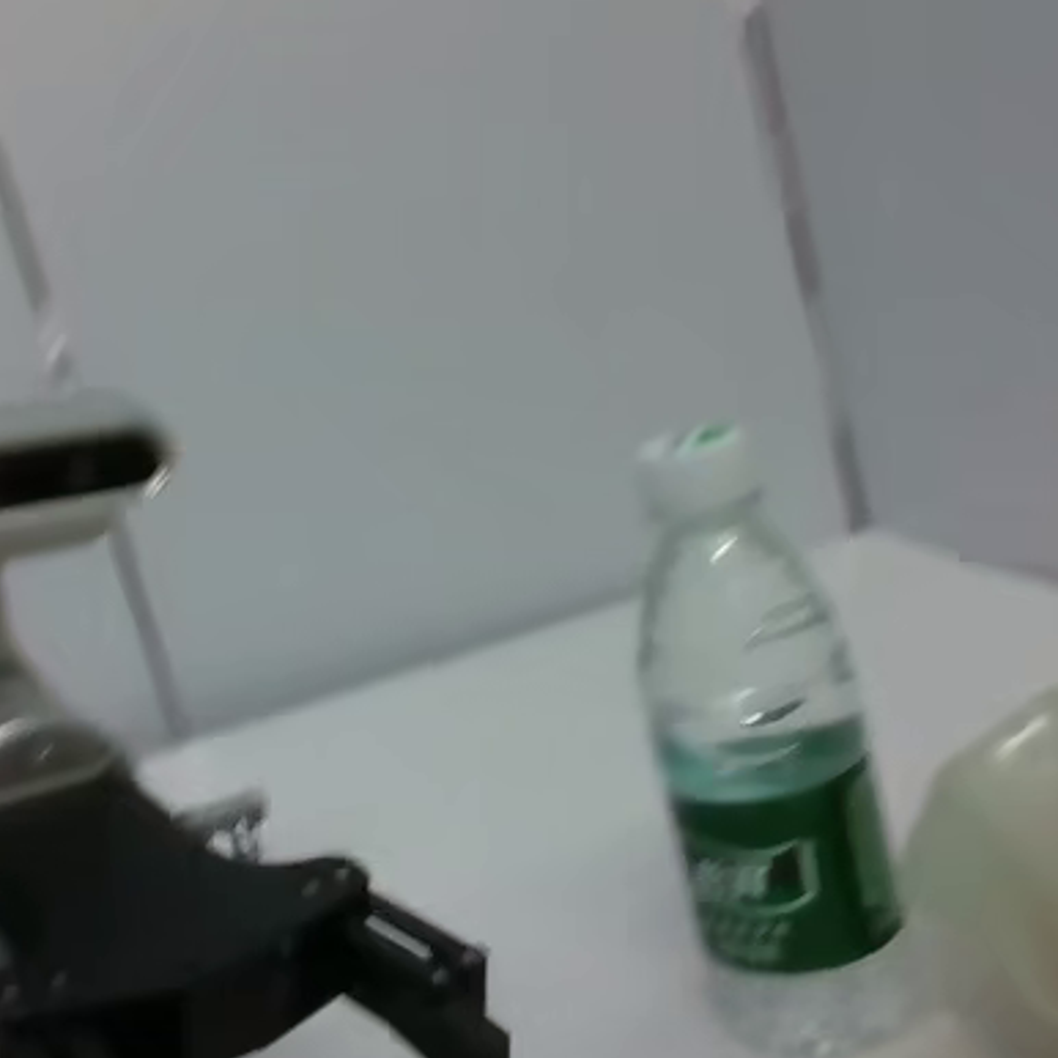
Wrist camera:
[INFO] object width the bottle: 2.3 in
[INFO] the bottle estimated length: 7.1 in
